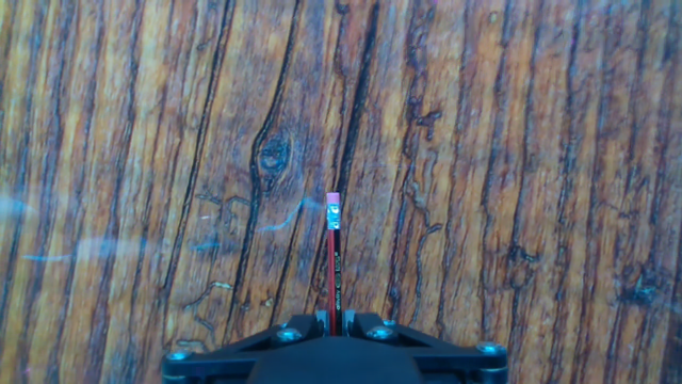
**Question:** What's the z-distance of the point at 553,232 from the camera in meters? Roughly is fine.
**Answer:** 0.31 m

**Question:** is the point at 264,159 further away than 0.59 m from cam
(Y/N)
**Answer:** N

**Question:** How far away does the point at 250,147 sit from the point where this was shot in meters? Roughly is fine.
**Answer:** 0.31 m

